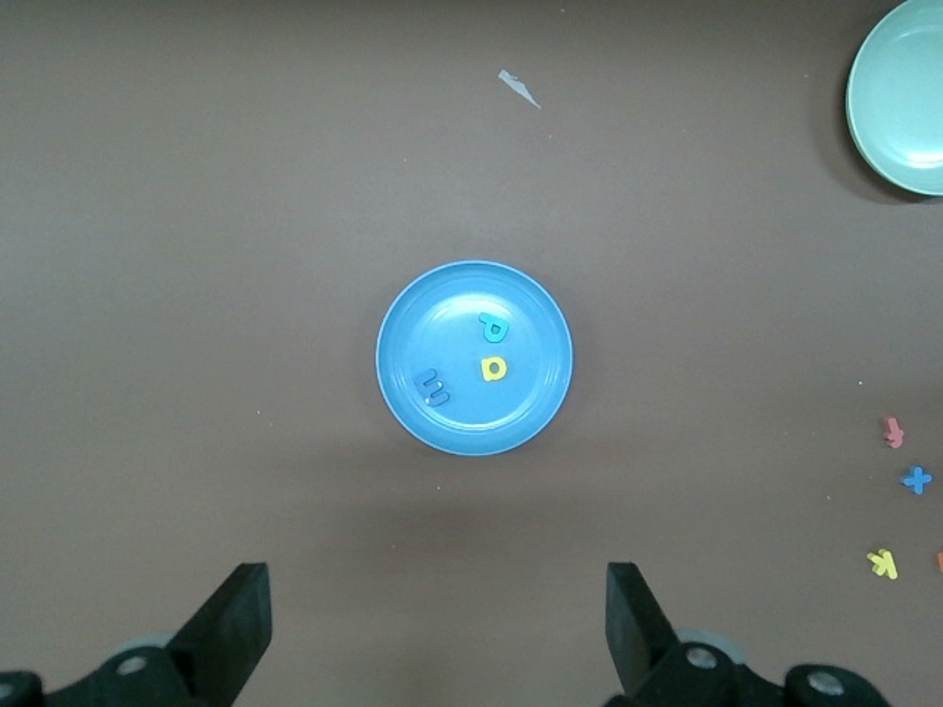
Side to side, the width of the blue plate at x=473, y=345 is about 19.8 cm.
